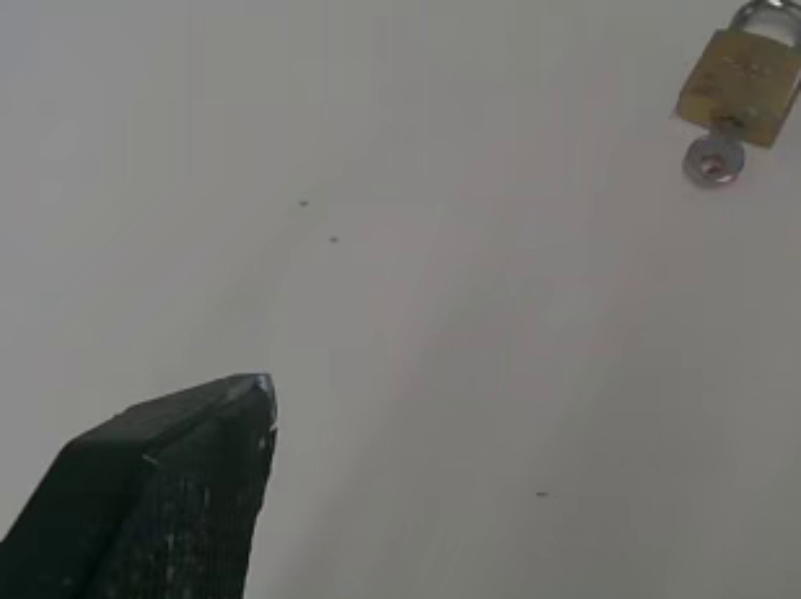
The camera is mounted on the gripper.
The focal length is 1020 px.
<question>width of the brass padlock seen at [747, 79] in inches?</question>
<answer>0.9</answer>
